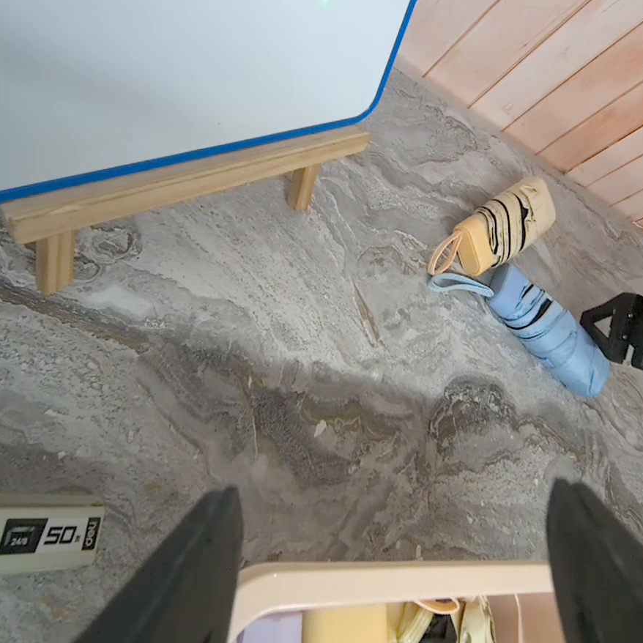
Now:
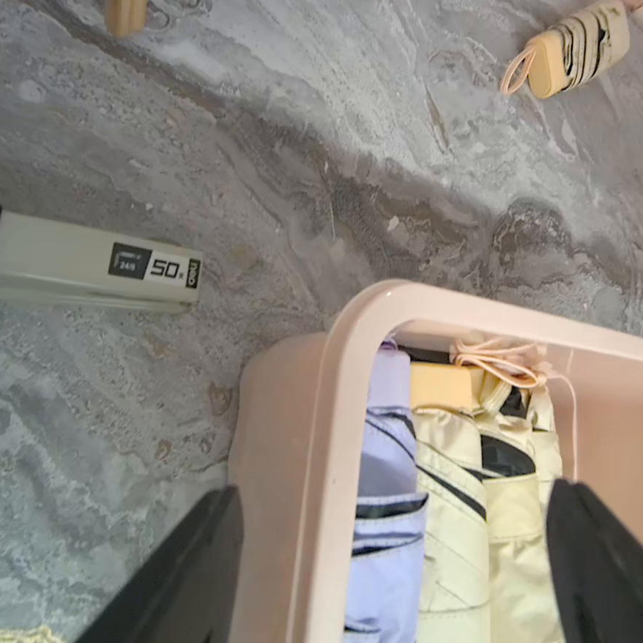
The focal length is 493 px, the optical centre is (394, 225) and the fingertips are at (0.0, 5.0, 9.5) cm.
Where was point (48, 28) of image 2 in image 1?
out of view
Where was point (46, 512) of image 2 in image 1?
out of view
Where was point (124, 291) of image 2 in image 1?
[16, 566]
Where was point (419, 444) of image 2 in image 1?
out of view
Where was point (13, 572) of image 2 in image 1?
out of view
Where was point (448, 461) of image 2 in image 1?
out of view
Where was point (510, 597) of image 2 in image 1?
out of view
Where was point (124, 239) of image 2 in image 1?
[18, 512]
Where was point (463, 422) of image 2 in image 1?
out of view
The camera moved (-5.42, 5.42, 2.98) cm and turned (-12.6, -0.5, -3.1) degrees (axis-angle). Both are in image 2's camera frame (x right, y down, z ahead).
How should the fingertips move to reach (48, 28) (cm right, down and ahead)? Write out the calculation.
Same point in image 1: out of view, so can't triangulate
Depth by eye ≈ 23.7 cm
Right of the camera ≈ -16.7 cm
Down from the camera ≈ -8.9 cm
From the fingertips = (right, down, depth) − fingertips = (-16.7, -8.9, 23.7) − (0.0, 5.0, 9.5) = (-16.7, -13.9, 14.2) cm
Between the fingers? no
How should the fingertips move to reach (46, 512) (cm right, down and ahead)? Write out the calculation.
Same point in image 1: out of view, so can't triangulate
Depth by eye ≈ 21.1 cm
Right of the camera ≈ -14.9 cm
Down from the camera ≈ 11.5 cm
From the fingertips = (right, down, depth) − fingertips = (-14.9, 11.5, 21.1) − (0.0, 5.0, 9.5) = (-14.9, 6.5, 11.6) cm
Between the fingers? no
